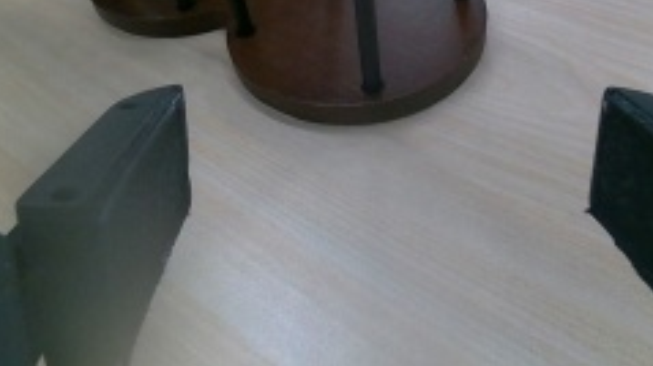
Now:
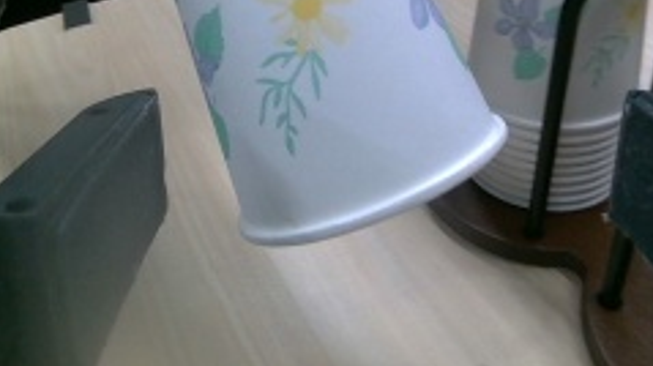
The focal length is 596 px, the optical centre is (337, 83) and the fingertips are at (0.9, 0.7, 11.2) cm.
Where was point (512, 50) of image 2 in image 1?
out of view
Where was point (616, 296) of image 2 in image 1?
[249, 26]
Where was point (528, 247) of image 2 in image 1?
[183, 16]
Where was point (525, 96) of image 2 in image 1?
out of view
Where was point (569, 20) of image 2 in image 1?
out of view
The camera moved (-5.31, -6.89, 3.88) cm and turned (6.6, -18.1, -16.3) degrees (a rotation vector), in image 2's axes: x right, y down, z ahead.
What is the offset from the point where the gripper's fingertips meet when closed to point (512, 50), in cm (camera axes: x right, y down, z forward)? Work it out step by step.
Same point in image 1: out of view, so can't triangulate
Depth ≈ 21.5 cm
Right of the camera = (x − centre x) × depth ÷ focal length = (512 − 337) × 21.5 ÷ 596 = 6.3 cm
Down from the camera = (y − centre y) × depth ÷ focal length = (50 − 83) × 21.5 ÷ 596 = -1.2 cm
Offset = (right, down, depth) − fingertips = (6.3, -1.2, 21.5) − (0.9, 0.7, 11.2) = (5.4, -1.9, 10.3) cm
Would the fingertips close on that exact spot? no
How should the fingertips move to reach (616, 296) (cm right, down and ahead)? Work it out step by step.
Same point in image 1: (249, 26)
Lens distortion: small
Without the rotation = (249, 26) rotated by (-6.6, 18.1, 16.3) degrees = (446, 99)
Shift in y = 99 − 296 = -197 px
Pixels from centre = 99 − 83 = 16 px
Depth = (focal length × move down − pixels from centre × move ahead) ÷ shift = (596 × (-6.89) − 16 × 3.88) ÷ (-197) = (-4106.44 − 62.08) ÷ (-197) = -4168.52 ÷ (-197) = 21.2 cm
Right of the camera = (x − centre x) × depth ÷ focal length = (616 − 337) × 21.2 ÷ 596 = 9.9 cm
Down from the camera = (y − centre y) × depth ÷ focal length = (296 − 83) × 21.2 ÷ 596 = 7.6 cm
Offset = (right, down, depth) − fingertips = (9.9, 7.6, 21.2) − (0.9, 0.7, 11.2) = (9.0, 6.9, 10.0) cm
Would the fingertips close on that exact spot? no
